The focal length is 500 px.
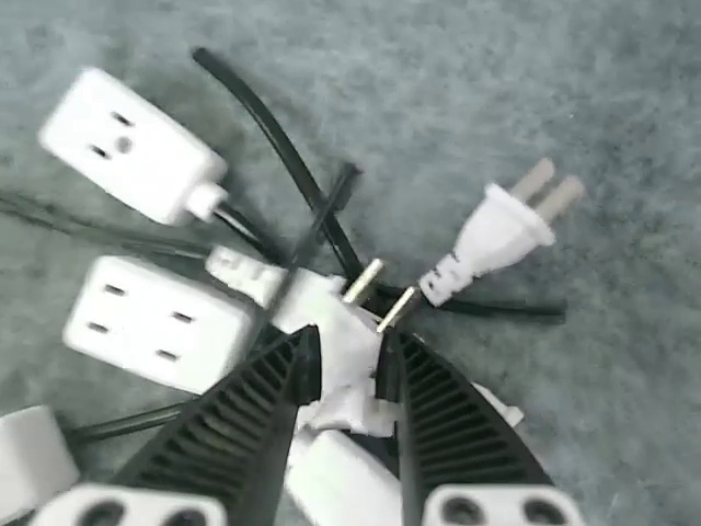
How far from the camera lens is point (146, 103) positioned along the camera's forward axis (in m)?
0.158

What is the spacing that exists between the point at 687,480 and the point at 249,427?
0.445 ft

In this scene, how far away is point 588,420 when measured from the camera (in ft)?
0.499

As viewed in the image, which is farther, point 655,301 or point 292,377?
point 655,301

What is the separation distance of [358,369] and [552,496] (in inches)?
3.19

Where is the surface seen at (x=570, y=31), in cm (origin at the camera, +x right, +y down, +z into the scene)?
(7.0, -7.1, 15.6)

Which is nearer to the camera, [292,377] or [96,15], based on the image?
[292,377]

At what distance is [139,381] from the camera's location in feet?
0.575

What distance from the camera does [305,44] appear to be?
17.0 centimetres

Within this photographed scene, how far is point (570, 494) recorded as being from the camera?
152 mm

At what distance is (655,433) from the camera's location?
149 mm

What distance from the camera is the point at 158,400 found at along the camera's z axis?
6.85 inches

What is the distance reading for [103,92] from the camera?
15.8 centimetres

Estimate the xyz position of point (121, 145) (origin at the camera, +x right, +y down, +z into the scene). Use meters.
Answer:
(-0.071, -0.036, 0.158)

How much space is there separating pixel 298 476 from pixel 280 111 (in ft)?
0.384

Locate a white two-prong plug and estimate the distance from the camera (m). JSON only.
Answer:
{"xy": [348, 318], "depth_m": 0.154}

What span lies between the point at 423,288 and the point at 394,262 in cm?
1.3

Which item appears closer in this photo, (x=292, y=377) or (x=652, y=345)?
(x=292, y=377)
